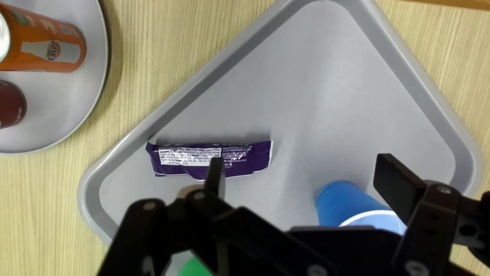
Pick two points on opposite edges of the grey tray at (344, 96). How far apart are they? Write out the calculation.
Physical size ~ 36.9 cm
Edge pixels: (113, 146), (436, 87)
Size in pixels = sqrt((436 - 113)**2 + (146 - 87)**2) = 328 px
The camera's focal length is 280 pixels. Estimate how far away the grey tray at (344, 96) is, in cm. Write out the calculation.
Distance = focal length * physical size / size in pixels = 280 * 36.9 / 328 = 31.5 cm
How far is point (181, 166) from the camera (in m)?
0.32
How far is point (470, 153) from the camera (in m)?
0.31
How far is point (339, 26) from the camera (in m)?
0.30
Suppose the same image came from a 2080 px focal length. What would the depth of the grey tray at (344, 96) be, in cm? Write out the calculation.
Distance = focal length * physical size / size in pixels = 2080 * 36.9 / 328 = 234.0 cm
